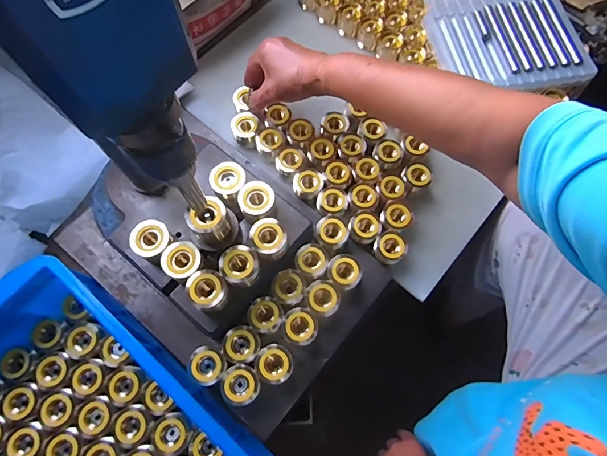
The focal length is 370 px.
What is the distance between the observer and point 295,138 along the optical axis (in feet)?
1.729

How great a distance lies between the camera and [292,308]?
0.443 metres

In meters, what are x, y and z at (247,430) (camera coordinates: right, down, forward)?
(-0.063, 0.229, 0.420)

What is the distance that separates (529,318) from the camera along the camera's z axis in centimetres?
48.4

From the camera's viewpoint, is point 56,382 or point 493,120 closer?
point 493,120

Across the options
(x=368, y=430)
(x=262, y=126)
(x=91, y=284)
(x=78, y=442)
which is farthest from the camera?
(x=368, y=430)

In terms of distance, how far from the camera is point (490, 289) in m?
0.606

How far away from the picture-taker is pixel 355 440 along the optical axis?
0.768m

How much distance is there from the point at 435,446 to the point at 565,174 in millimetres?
355

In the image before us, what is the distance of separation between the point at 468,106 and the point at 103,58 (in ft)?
0.944

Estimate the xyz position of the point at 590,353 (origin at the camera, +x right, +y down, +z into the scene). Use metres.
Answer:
(0.334, 0.146, 0.427)

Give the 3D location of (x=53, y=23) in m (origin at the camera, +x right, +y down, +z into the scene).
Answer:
(-0.080, -0.065, 0.121)

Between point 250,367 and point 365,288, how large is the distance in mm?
167

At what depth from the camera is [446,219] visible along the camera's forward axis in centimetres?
51.9

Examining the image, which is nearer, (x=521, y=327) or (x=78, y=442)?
(x=78, y=442)

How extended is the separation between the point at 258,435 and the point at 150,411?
12.0 centimetres

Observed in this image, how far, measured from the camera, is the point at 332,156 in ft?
1.716

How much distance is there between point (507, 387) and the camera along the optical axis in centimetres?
42.6

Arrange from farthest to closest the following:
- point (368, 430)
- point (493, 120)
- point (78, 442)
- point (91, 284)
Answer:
point (368, 430) > point (91, 284) > point (78, 442) > point (493, 120)

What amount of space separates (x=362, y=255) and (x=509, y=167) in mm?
209

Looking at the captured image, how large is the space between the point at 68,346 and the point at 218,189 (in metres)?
0.247

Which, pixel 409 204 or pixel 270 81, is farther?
pixel 409 204

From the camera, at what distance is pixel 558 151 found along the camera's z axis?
0.914ft
